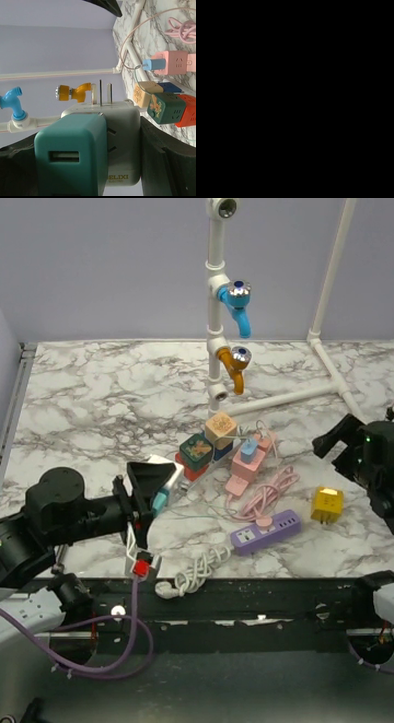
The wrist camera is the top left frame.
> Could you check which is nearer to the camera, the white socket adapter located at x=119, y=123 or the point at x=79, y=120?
point at x=79, y=120
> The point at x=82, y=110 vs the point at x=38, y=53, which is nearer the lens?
point at x=82, y=110
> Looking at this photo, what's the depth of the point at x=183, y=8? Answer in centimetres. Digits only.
41.3
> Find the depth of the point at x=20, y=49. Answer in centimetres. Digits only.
84.1
